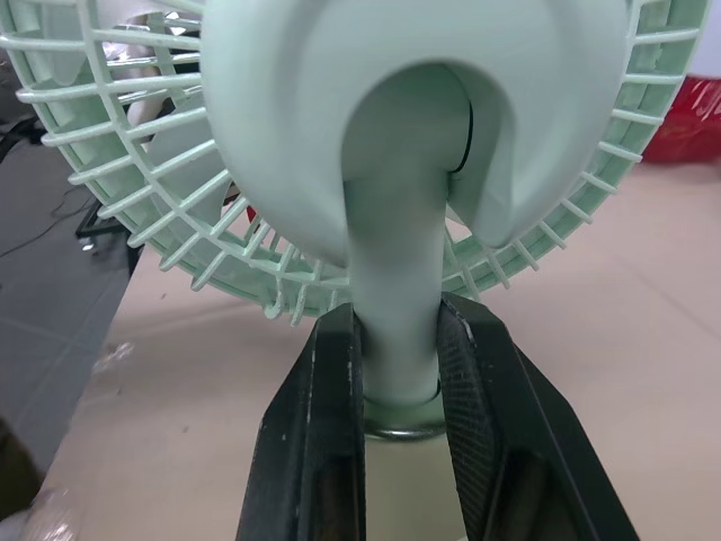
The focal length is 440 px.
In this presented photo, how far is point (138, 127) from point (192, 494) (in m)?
0.19

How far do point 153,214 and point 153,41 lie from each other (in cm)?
3.4

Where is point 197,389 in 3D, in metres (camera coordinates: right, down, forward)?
(-0.100, 0.071, 0.265)

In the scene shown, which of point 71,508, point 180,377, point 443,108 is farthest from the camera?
point 180,377

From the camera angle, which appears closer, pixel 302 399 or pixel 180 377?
pixel 302 399

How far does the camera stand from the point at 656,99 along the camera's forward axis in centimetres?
9.6

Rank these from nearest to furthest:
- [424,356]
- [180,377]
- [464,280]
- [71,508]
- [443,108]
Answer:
1. [443,108]
2. [424,356]
3. [464,280]
4. [71,508]
5. [180,377]

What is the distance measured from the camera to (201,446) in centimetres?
23.1

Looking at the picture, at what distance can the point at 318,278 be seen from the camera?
0.10 metres

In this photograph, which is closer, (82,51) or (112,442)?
(82,51)

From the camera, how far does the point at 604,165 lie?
0.10 metres

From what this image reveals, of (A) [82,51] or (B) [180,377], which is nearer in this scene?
(A) [82,51]

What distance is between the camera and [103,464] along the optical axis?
22.9cm

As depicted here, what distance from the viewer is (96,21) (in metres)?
0.08

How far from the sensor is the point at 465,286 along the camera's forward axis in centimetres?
11.3

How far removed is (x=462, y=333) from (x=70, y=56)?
0.09 m

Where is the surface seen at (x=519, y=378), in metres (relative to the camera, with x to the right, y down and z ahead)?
(0.023, 0.016, 0.065)

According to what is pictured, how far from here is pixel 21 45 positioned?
0.245 ft

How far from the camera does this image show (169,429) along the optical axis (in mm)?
243

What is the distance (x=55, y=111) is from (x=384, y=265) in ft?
0.22

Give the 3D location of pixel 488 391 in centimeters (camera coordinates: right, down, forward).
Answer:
(1.8, 1.7, 6.3)

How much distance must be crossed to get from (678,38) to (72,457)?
0.997 feet

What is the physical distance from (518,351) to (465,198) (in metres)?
0.03
